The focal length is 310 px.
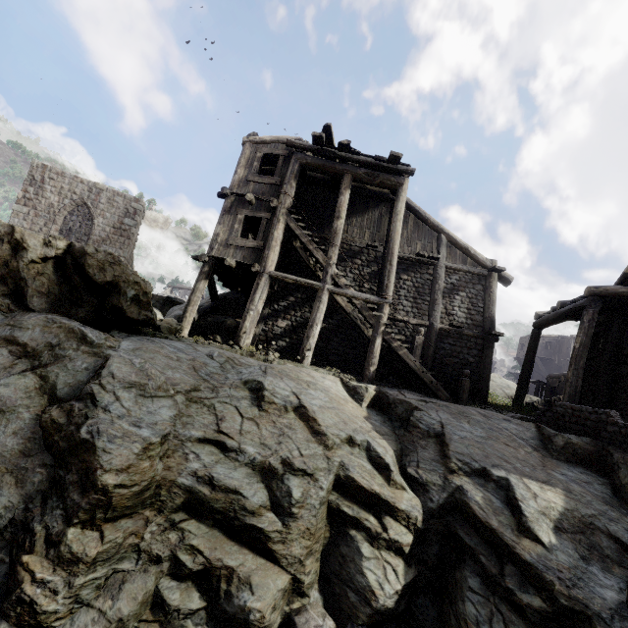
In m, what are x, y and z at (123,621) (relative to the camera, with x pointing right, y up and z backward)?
(-2.67, -4.30, -4.39)

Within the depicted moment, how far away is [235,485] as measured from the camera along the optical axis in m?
5.55

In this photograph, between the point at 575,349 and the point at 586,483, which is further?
the point at 575,349

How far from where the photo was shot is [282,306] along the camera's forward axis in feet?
45.5

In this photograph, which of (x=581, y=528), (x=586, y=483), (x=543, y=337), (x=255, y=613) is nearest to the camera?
(x=255, y=613)

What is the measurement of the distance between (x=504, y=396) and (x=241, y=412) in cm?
1974

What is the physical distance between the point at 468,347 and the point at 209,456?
11.7m

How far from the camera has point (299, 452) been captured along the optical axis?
6.30 meters

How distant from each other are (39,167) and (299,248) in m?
17.4

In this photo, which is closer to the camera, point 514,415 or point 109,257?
point 109,257

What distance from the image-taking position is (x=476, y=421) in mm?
8539

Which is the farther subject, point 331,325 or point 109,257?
point 331,325

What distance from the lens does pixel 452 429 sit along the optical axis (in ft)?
27.0

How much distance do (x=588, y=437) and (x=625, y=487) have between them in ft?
5.66

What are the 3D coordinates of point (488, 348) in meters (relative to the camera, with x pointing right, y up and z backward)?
(7.48, -1.50, -13.48)

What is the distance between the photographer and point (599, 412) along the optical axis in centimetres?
786

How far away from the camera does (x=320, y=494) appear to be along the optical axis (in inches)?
240

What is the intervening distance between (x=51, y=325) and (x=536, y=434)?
38.9 feet

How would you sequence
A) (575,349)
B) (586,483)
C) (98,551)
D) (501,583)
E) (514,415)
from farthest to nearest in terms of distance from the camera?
(575,349) → (514,415) → (586,483) → (501,583) → (98,551)

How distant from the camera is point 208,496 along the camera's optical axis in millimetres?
5355

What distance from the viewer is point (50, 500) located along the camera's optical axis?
4789 millimetres

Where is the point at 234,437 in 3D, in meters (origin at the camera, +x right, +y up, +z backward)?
(-1.56, -2.41, -6.14)

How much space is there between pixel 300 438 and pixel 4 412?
5296 mm
